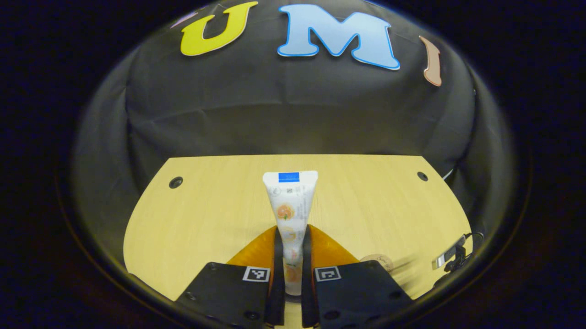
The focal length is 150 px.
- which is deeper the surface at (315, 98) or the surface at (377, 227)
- The surface at (315, 98).
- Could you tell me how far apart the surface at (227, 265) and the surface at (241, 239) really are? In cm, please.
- 24.1 cm.
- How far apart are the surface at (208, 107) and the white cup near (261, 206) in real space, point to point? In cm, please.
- I can't see the white cup here.
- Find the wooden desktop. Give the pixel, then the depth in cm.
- (206, 214), 30.5 cm
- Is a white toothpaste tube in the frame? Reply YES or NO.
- YES.
